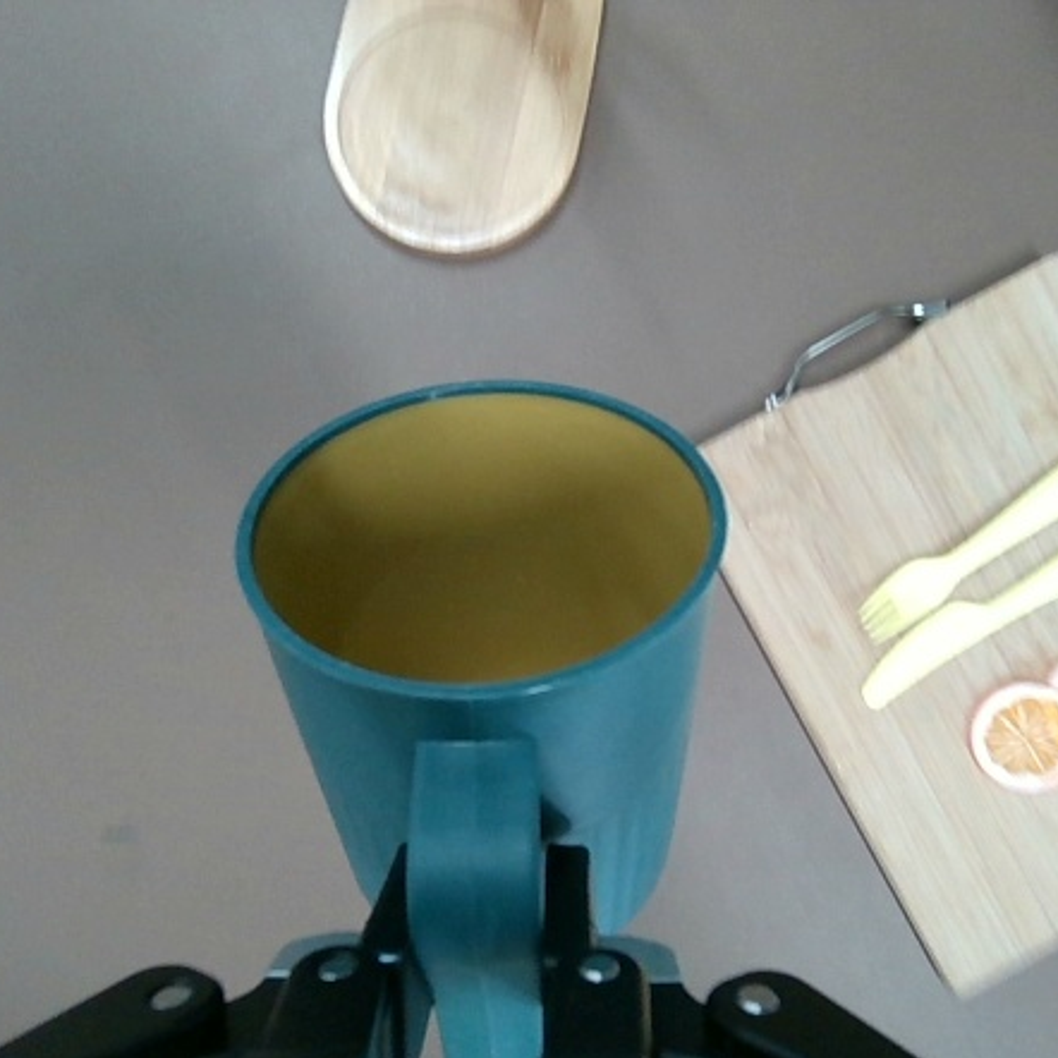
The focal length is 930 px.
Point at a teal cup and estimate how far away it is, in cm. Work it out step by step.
Position in the image: (479, 561)
Endpoints: (422, 390), (628, 918)
Size in pixels = sqrt((628 - 422)**2 + (918 - 390)**2) = 567 px
Physical size ~ 11.3 cm
Distance = focal length * physical size / size in pixels = 930 * 11.3 / 567 = 18.5 cm
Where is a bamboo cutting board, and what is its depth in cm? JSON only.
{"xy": [884, 465], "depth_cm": 49.3}
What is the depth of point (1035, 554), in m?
0.493
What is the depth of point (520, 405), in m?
0.179
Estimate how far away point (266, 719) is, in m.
0.507
